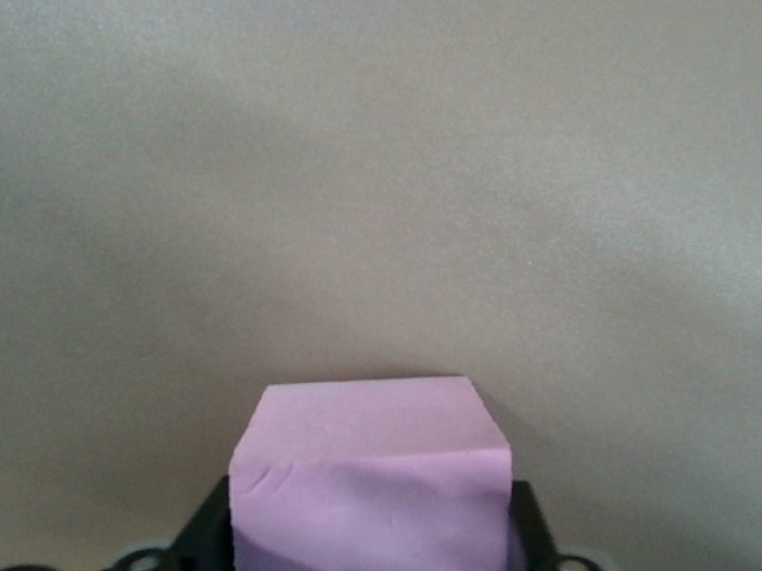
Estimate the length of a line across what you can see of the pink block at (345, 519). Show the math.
True span ≈ 6.2 cm
Opposite edges: (234, 519), (507, 519)
Span in the image = 507 - 234 = 273 px
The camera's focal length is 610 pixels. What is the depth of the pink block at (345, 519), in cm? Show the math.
Depth = focal length · true span / span in the image = 610 · 6.2 / 273 = 13.9 cm
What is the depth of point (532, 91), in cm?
17.8
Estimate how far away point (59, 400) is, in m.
0.179
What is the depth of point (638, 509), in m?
0.203
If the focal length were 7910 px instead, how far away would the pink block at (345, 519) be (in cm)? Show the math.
Depth = focal length · true span / span in the image = 7910 · 6.2 / 273 = 179.6 cm
